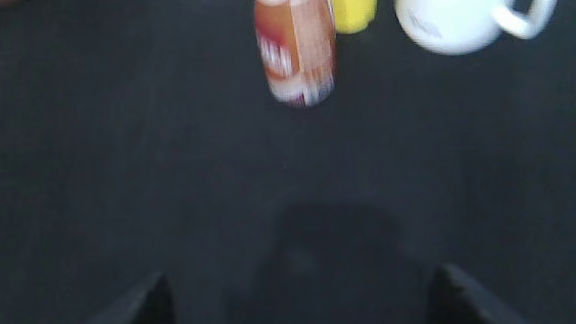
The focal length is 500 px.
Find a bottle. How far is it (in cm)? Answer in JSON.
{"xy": [295, 21], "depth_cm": 32.6}
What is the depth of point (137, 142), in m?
0.39
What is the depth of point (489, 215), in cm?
34.6
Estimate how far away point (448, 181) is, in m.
0.36
